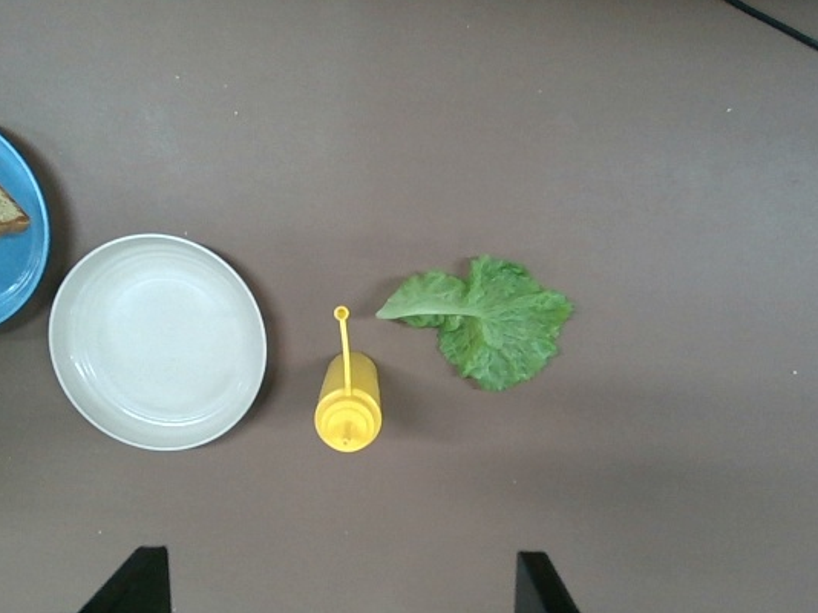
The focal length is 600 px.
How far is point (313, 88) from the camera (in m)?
0.513
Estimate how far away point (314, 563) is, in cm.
59.8
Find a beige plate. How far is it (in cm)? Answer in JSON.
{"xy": [157, 340], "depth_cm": 55.0}
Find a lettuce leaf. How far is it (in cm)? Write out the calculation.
Pixel: (489, 319)
Edge pixels: (424, 272), (548, 361)
Size in pixels = √((548 − 424)² + (361 − 272)²) = 153 px
Real size ≈ 14.2 cm
Depth = focal length × real size / size in pixels = 600 × 14.2 / 153 = 55.7 cm
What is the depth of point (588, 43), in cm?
50.4
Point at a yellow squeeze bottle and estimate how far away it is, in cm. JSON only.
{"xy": [346, 402], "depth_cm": 41.3}
